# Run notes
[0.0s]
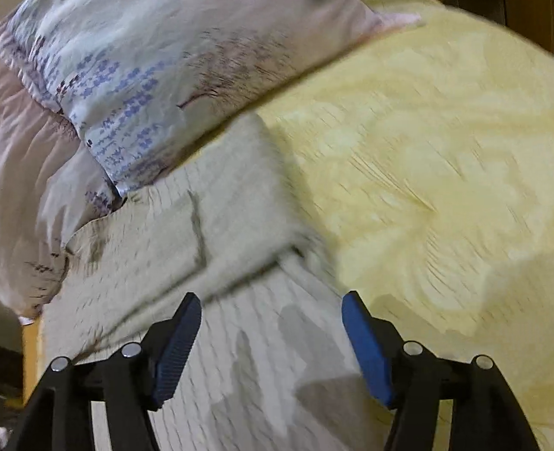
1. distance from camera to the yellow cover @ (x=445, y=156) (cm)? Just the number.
14
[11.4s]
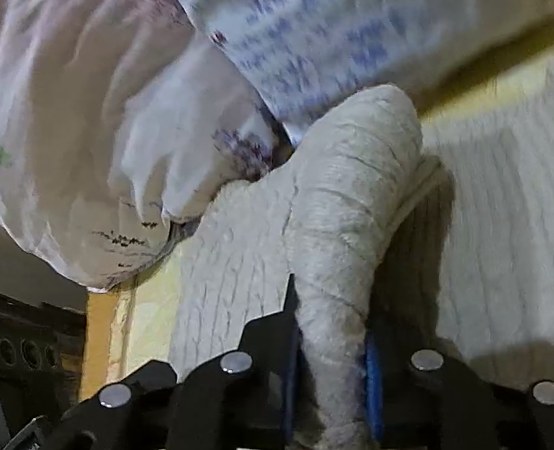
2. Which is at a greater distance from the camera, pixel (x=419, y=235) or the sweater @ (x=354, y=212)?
pixel (x=419, y=235)
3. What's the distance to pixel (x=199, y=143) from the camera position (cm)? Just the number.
27
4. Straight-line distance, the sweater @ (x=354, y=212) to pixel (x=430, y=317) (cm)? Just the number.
6
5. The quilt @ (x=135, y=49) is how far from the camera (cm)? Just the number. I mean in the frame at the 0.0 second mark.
19
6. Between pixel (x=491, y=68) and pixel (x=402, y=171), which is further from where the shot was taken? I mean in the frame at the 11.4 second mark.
pixel (x=491, y=68)
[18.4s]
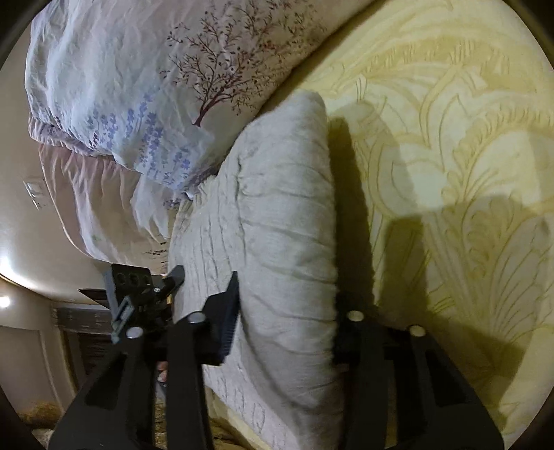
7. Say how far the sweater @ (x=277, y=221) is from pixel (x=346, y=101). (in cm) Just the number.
9
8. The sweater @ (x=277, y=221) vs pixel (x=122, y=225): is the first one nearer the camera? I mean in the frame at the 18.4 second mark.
yep
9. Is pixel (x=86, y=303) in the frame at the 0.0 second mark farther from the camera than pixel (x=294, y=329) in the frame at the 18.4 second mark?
yep
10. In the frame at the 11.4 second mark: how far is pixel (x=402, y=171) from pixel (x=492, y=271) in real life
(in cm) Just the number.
5
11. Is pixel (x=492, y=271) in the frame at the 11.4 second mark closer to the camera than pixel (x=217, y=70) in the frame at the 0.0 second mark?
yep
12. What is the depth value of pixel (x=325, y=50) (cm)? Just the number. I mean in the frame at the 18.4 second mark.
12
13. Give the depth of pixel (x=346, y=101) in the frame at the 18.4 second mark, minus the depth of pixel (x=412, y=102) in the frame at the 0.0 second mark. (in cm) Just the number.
-7
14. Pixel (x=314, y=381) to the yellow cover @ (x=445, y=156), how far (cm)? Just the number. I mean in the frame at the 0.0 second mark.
16
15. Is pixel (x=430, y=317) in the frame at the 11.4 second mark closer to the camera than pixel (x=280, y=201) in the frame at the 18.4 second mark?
nope
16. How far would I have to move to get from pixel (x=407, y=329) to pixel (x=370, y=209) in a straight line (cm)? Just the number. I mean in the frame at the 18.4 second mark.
6
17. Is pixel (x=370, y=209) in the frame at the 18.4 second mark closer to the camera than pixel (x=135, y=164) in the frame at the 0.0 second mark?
yep
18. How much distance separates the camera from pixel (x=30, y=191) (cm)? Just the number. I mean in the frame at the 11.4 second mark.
32
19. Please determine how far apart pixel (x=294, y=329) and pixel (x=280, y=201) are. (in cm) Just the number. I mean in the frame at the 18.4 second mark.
5
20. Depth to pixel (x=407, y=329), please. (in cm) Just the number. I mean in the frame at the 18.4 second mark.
7
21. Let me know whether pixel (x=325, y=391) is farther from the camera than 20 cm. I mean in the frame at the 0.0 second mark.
nope
